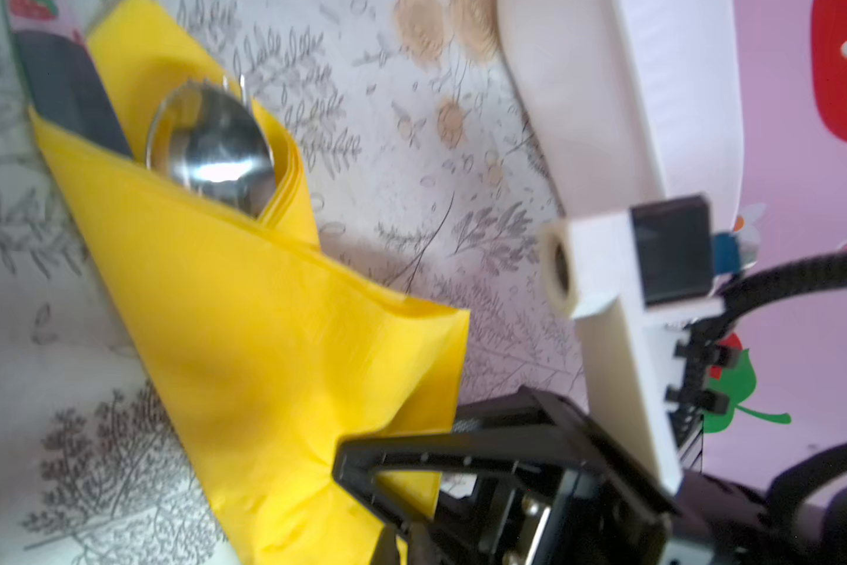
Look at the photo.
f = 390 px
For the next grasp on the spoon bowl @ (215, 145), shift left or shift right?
Left
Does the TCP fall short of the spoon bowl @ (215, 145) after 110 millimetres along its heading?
No
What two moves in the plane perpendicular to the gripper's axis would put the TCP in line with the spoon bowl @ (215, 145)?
Left: 49 millimetres, then up: 79 millimetres
